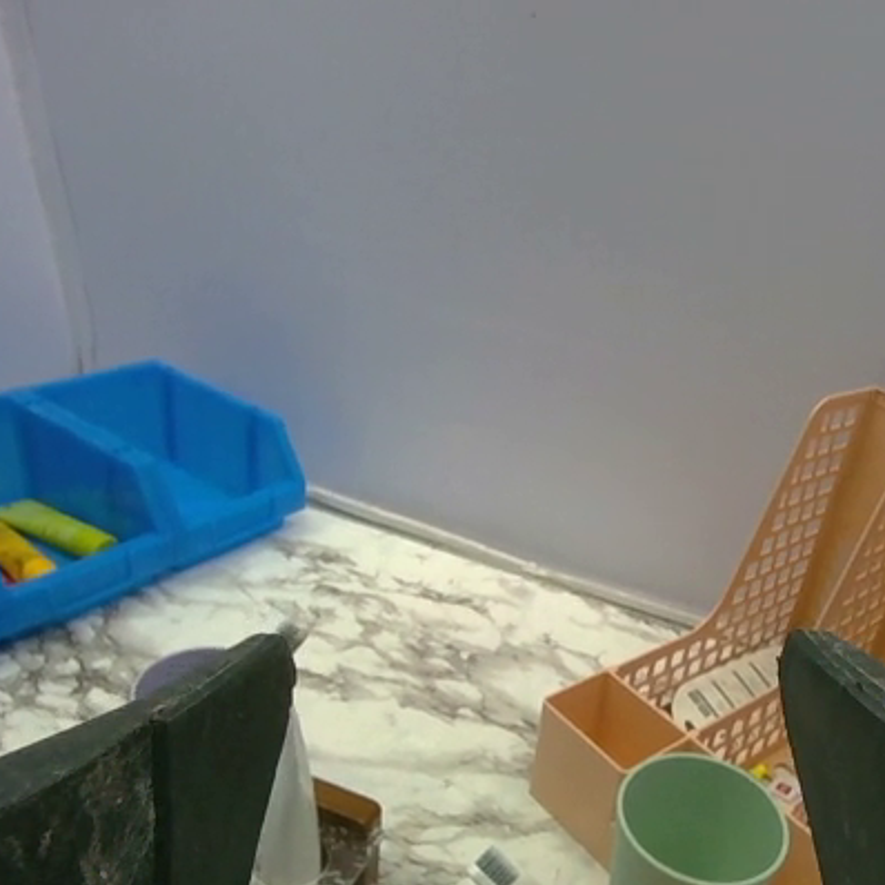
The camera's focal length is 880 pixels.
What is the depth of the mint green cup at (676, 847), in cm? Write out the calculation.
True size ≈ 8.5 cm
Edges: (617, 838), (780, 865)
Size in the image = √((780 − 617)² + (865 − 838)²) = 165 px
Depth = focal length × true size ÷ size in the image = 880 × 8.5 ÷ 165 = 45.3 cm
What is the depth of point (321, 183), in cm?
82.1
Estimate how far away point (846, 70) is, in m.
0.642
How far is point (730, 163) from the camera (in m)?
0.695
